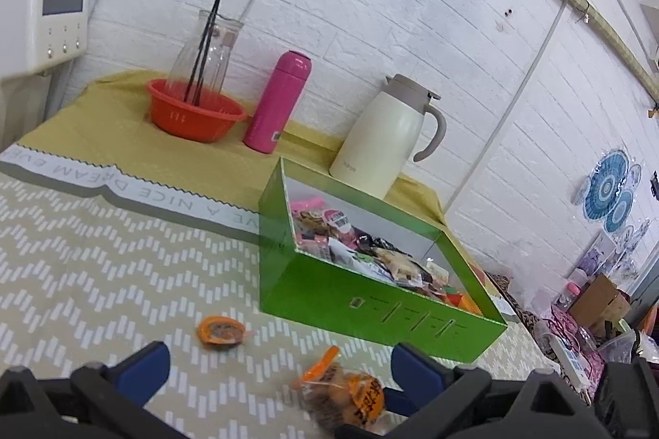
i need the depth for the small round orange snack
Answer in a sentence.
The z-distance from the camera to the small round orange snack is 25.2 cm.
Determine the length of the small round orange snack. Answer in a sentence.
The longest side of the small round orange snack is approximately 3.6 cm.
